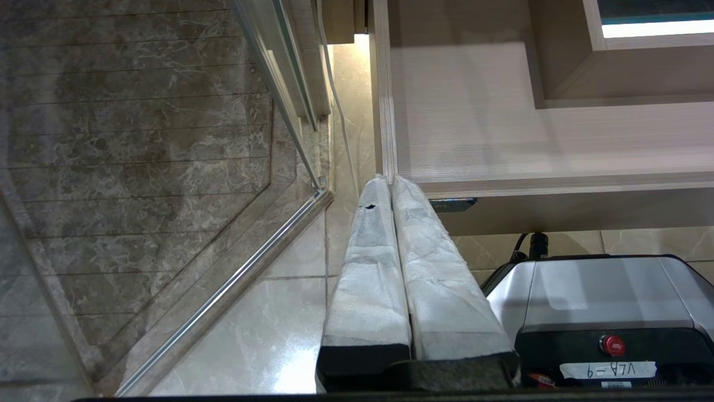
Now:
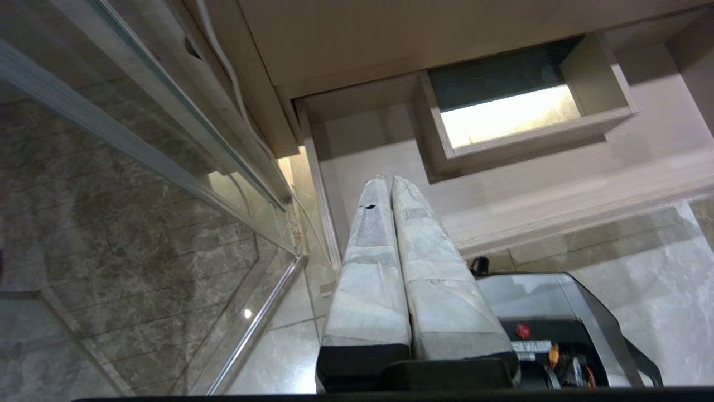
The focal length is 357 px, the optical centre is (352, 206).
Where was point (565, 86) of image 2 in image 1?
out of view
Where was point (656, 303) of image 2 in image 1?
out of view
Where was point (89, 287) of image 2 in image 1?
[54, 178]
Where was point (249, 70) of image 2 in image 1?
out of view
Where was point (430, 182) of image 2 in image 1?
[538, 107]
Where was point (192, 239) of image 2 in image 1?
[192, 145]
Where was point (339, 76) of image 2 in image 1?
out of view
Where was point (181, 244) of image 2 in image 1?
[176, 148]
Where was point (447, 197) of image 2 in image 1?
[558, 131]
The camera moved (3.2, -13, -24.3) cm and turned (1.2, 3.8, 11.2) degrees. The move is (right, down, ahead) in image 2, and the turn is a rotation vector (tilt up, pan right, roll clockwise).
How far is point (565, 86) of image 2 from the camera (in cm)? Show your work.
Match in image 1: out of view, so can't triangulate
Depth ~ 87.0 cm
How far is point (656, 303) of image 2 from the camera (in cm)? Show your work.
Match in image 1: out of view, so can't triangulate
Depth ~ 94.3 cm
